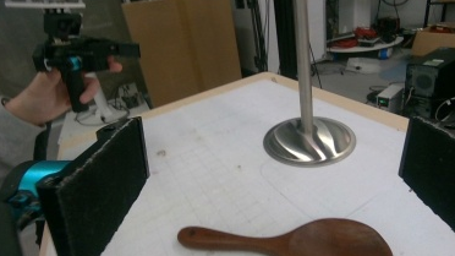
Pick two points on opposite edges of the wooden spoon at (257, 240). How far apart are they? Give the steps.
Physical size: about 20.4 cm
Opposite edges: (179, 240), (383, 240)
Size in the image = 383 - 179 = 204 px
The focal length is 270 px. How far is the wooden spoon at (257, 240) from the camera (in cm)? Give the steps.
Distance = focal length * physical size / size in the image = 270 * 20.4 / 204 = 27.0 cm
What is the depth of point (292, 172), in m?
0.373
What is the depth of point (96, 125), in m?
2.023
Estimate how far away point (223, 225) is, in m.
0.308
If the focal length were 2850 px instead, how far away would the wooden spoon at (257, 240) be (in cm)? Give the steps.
Distance = focal length * physical size / size in the image = 2850 * 20.4 / 204 = 285.0 cm
